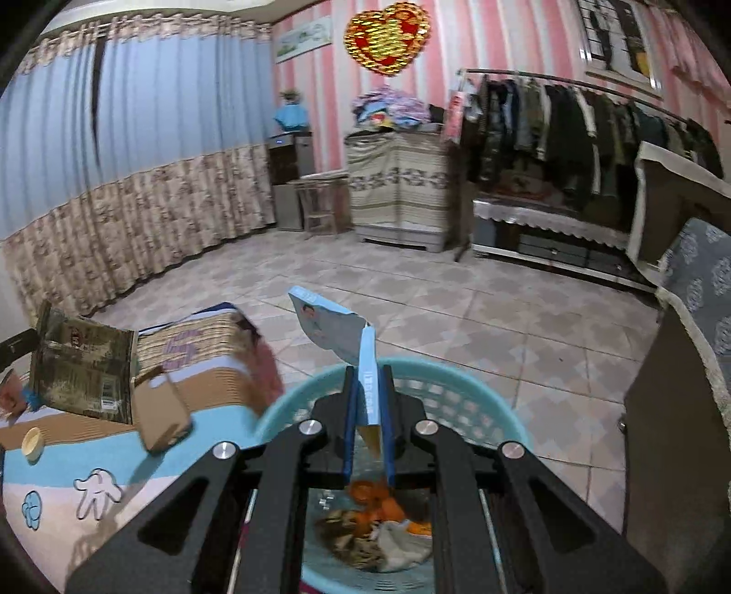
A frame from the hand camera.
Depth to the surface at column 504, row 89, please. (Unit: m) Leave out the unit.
1.21
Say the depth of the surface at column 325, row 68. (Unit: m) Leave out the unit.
2.08
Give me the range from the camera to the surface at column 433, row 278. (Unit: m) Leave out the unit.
1.63
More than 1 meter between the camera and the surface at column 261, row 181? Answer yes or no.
yes
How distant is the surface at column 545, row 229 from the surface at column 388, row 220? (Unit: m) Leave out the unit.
1.14
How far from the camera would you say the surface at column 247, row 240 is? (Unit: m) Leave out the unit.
2.70
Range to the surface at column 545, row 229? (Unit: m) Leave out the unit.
1.56
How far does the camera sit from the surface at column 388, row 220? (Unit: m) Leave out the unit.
2.05
